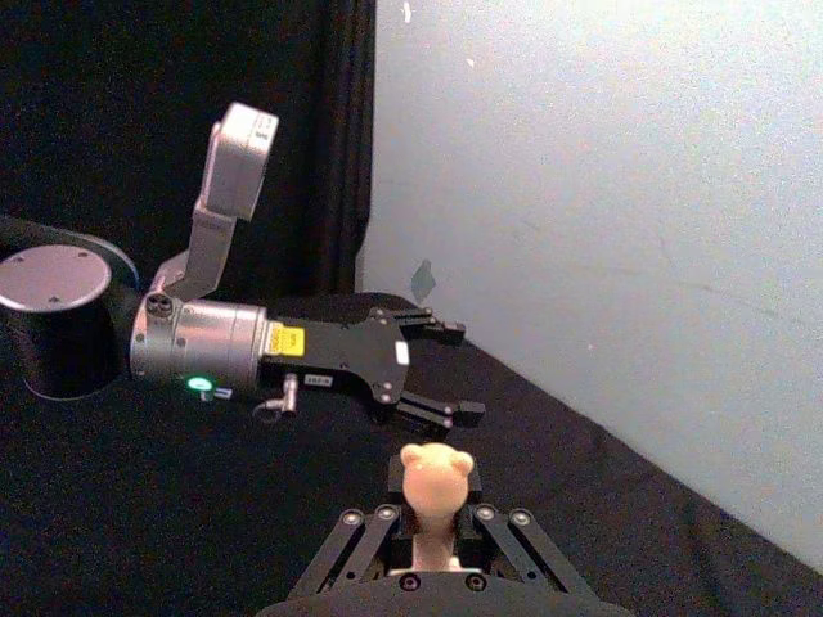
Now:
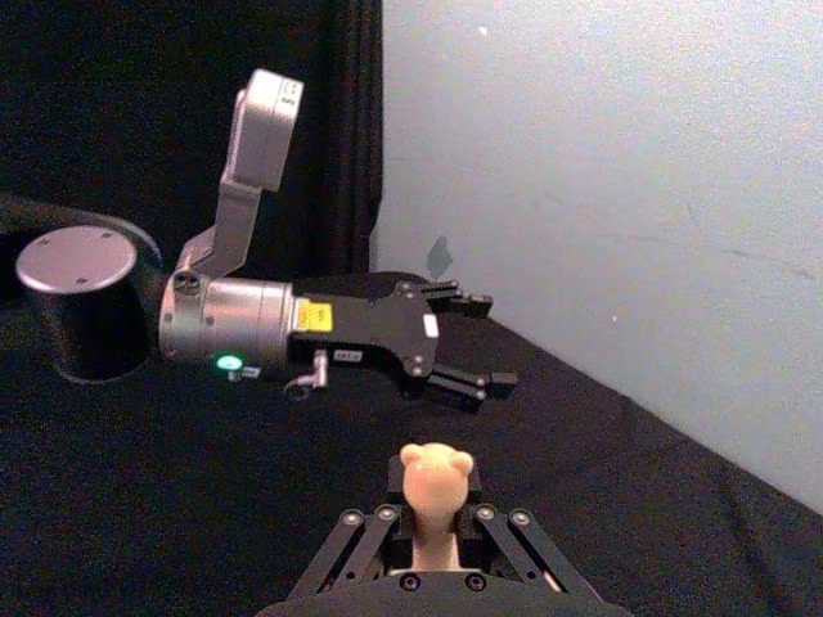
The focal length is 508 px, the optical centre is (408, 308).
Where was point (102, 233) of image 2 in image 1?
[78, 252]
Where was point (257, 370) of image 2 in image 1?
[229, 392]
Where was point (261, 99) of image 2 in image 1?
[235, 132]
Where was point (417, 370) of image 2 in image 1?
[385, 397]
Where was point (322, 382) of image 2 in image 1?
[290, 406]
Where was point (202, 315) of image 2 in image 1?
[174, 336]
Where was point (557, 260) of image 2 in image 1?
[536, 287]
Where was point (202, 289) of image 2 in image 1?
[175, 311]
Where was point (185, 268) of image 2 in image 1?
[158, 290]
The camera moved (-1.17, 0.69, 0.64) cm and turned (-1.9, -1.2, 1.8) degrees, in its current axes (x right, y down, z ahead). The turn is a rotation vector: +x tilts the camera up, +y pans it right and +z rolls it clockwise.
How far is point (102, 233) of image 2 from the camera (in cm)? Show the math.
In image 1: (78, 252)
Lens distortion: small
Corrected for the turn = (78, 252) rotated by (1.9, 1.2, -1.8) degrees = (90, 246)
Shift in y = 246 − 233 = 13 px
Pixels from centre = 246 − 308 = -62 px
Depth = (focal length × move down − pixels from centre × move ahead) ÷ shift = (508 × 0.69 − (-62) × 0.64) ÷ 13 = (350.52 − (-39.68)) ÷ 13 = 390.2 ÷ 13 = 30.0 cm
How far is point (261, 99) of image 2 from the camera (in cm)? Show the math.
In image 1: (235, 132)
Lens distortion: small
Corrected for the turn = (235, 132) rotated by (1.9, 1.2, -1.8) degrees = (239, 120)
Shift in x = 239 − 261 = -22 px
Pixels from centre = 239 − 408 = -169 px
Depth = (focal length × move right − pixels from centre × move ahead) ÷ shift = (508 × (-1.17) − (-169) × 0.64) ÷ (-22) = (-594.36 − (-108.16)) ÷ (-22) = -486.2 ÷ (-22) = 22.1 cm
